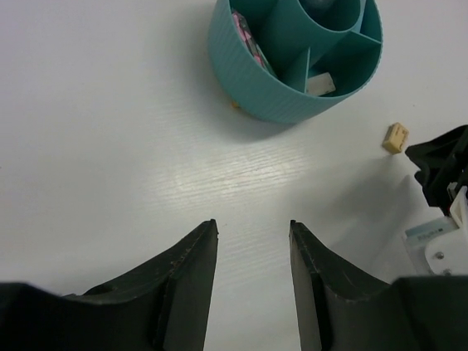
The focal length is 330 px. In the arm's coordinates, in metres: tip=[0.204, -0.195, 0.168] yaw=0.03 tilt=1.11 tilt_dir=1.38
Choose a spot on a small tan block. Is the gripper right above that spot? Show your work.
Small tan block: at (395, 138)
Where the gripper would land: (187, 240)
Offset right in the picture: about 0.244 m
Offset up in the picture: about 0.126 m
Picture right, in the arm's axes = (cos(yaw), sin(yaw)) = (cos(0.03), sin(0.03)) = (1.000, 0.030)
Picture up, in the arm's axes = (-sin(yaw), cos(yaw)) = (-0.030, 1.000)
Move = offset right * picture right + offset up * picture up = 0.244 * (1.000, 0.030) + 0.126 * (-0.030, 1.000) = (0.240, 0.133) m
Target = tip + move = (0.204, -0.195) + (0.240, 0.133) = (0.444, -0.062) m
Length of the move = sqrt(0.240^2 + 0.133^2) = 0.274 m
Lined up (within 0.02 m)? 0.274 >= 0.02, so no
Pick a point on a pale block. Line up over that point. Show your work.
Pale block: at (320, 82)
Where the gripper would land: (187, 240)
Offset right in the picture: about 0.120 m
Offset up in the picture: about 0.159 m
Picture right, in the arm's axes = (cos(yaw), sin(yaw)) = (cos(0.03), sin(0.03)) = (1.000, 0.030)
Picture up, in the arm's axes = (-sin(yaw), cos(yaw)) = (-0.030, 1.000)
Move = offset right * picture right + offset up * picture up = 0.120 * (1.000, 0.030) + 0.159 * (-0.030, 1.000) = (0.115, 0.163) m
Target = tip + move = (0.204, -0.195) + (0.115, 0.163) = (0.319, -0.032) m
Length of the move = sqrt(0.115^2 + 0.163^2) = 0.199 m
Already lined up (within 0.02 m)? 0.199 >= 0.02, so no
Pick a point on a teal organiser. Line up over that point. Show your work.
Teal organiser: at (280, 89)
Where the gripper would land: (187, 240)
Offset right in the picture: about 0.051 m
Offset up in the picture: about 0.116 m
Picture right, in the arm's axes = (cos(yaw), sin(yaw)) = (cos(0.03), sin(0.03)) = (1.000, 0.030)
Picture up, in the arm's axes = (-sin(yaw), cos(yaw)) = (-0.030, 1.000)
Move = offset right * picture right + offset up * picture up = 0.051 * (1.000, 0.030) + 0.116 * (-0.030, 1.000) = (0.048, 0.118) m
Target = tip + move = (0.204, -0.195) + (0.048, 0.118) = (0.252, -0.077) m
Length of the move = sqrt(0.048^2 + 0.118^2) = 0.127 m
Already lined up (within 0.02 m)? 0.127 >= 0.02, so no
